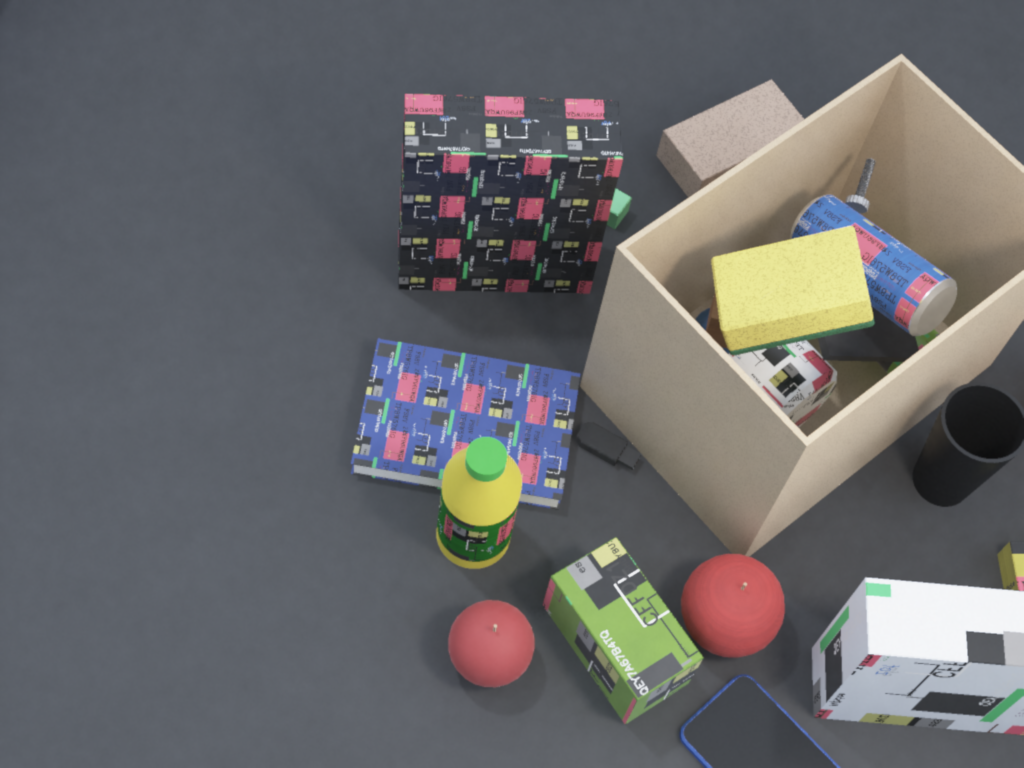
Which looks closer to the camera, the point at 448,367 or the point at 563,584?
the point at 563,584

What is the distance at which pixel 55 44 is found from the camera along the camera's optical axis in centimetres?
152.2

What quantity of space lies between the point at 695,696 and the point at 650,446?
204 millimetres

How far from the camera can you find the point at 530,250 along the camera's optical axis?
1.382m

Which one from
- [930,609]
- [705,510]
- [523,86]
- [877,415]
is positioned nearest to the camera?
[930,609]

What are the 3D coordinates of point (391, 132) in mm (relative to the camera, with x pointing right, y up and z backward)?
(-109, 227, -1508)

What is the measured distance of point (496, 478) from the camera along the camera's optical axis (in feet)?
3.968

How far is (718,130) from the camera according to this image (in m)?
1.491

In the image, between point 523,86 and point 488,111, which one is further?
point 523,86

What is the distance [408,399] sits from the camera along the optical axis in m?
1.363

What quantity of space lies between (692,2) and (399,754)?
780 mm

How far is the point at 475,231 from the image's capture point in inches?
53.31

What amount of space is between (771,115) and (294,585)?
1.971ft

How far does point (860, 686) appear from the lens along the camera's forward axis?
121.5 centimetres

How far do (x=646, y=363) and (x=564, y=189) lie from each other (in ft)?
0.497

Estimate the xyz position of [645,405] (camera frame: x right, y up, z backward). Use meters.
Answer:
(0.105, -0.017, -1.322)

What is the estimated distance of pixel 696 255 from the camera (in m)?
1.335

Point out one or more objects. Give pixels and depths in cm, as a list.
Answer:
- cup (978, 432): 135.8 cm
